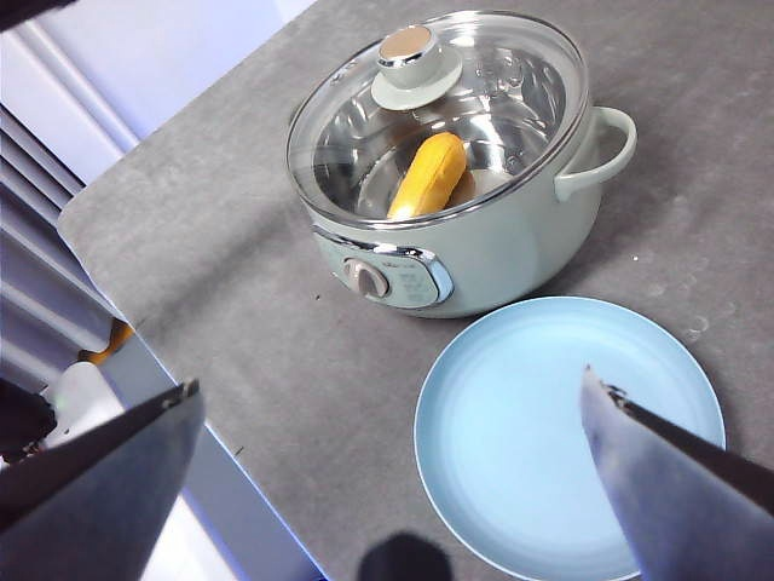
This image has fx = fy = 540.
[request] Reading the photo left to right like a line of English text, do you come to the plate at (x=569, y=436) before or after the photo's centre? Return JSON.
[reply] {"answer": "after"}
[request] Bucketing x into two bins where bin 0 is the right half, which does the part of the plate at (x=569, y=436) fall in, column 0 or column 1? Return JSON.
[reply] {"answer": "column 0"}
